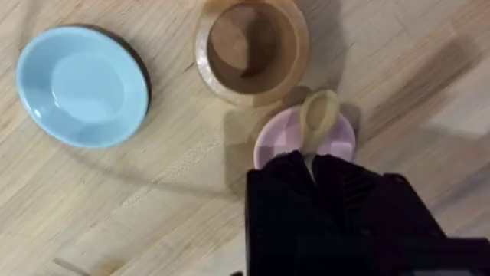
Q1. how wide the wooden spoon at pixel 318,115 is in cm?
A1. 2.6 centimeters

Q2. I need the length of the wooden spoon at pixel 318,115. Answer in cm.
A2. 4.2 centimeters

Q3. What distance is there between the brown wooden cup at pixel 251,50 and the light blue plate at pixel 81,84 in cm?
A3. 11.5 centimeters

